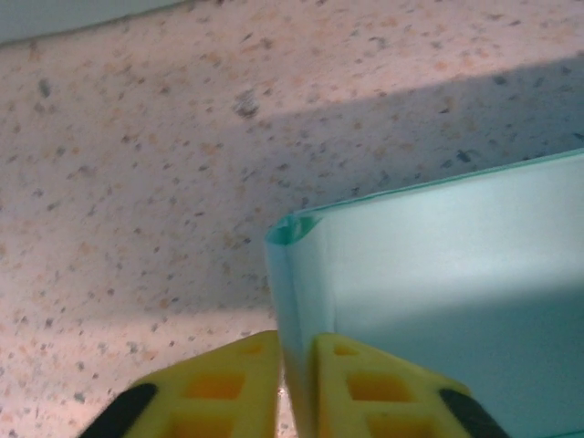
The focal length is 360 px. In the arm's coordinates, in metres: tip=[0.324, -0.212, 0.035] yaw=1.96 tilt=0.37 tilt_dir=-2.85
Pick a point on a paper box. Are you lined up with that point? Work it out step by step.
Paper box: pixel (438, 265)
Where the gripper would land: (296, 349)
Offset right in the image ≈ 0.045 m
Offset up in the image ≈ 0.018 m
Image right, in the arm's axes = (cos(yaw), sin(yaw)) = (cos(1.96), sin(1.96)) = (-0.379, 0.925)
Image up, in the arm's axes = (-sin(yaw), cos(yaw)) = (-0.925, -0.379)
Move = offset right · image right + offset up · image up = 0.045 · (-0.379, 0.925) + 0.018 · (-0.925, -0.379) = (-0.034, 0.035) m
Goal = tip + move = (0.324, -0.212) + (-0.034, 0.035) = (0.290, -0.177) m
Distance to move = √((-0.034)² + 0.035²) = 0.049 m
Lined up (within 0.02 m)? 0.049 ≥ 0.02, so no
